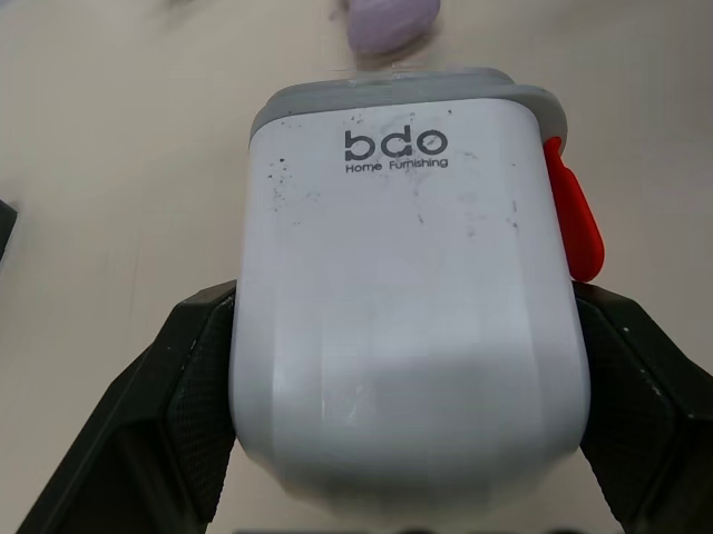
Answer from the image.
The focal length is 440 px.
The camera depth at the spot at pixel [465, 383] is 7 cm.
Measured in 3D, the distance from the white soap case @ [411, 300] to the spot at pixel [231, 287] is 4 cm.
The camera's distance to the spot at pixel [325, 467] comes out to 7 cm.
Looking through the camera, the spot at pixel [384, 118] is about 9 cm away.
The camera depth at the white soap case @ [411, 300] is 7 cm.
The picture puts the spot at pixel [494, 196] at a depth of 8 cm.
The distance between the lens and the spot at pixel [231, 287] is 9 cm.
